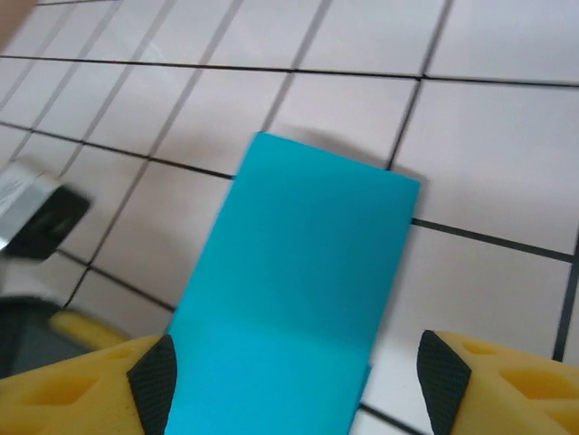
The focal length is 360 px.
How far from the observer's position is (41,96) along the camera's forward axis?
1.391ft

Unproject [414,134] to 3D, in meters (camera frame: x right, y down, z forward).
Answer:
(0.078, -0.054, 0.220)

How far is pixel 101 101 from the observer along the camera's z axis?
369 mm

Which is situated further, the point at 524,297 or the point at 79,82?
the point at 79,82

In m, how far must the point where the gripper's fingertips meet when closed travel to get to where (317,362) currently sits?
0.088

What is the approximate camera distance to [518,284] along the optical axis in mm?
169

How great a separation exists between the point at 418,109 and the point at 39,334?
0.768 ft

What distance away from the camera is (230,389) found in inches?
6.68

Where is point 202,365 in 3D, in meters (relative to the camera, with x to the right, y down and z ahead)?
(-0.042, 0.070, 0.173)

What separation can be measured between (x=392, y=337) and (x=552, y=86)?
0.167m

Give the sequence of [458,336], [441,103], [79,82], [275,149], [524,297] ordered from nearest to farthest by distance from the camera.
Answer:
[458,336], [524,297], [275,149], [441,103], [79,82]

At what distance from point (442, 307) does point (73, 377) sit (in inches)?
6.33

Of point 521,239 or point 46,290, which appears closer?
point 521,239

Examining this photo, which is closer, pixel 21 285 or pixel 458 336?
pixel 458 336

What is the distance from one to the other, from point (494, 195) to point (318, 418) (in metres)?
0.144

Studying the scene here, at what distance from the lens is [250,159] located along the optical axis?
0.200 metres

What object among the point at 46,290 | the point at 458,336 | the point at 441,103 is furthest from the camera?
the point at 46,290

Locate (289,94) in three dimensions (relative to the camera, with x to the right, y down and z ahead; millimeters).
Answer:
(0, -97, 273)

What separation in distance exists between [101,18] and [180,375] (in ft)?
1.526

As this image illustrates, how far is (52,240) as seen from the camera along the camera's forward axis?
18.5 cm

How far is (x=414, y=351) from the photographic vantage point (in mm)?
174

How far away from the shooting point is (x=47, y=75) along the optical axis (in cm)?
43.8

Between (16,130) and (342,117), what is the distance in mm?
394

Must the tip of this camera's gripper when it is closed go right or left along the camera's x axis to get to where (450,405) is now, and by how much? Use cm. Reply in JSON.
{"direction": "right", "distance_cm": 3.3}

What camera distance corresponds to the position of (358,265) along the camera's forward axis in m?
0.189

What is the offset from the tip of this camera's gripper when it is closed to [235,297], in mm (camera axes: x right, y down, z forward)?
(-29, 4, 87)

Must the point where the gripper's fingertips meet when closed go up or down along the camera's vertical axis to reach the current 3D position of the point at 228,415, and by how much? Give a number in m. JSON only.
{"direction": "down", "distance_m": 0.057}
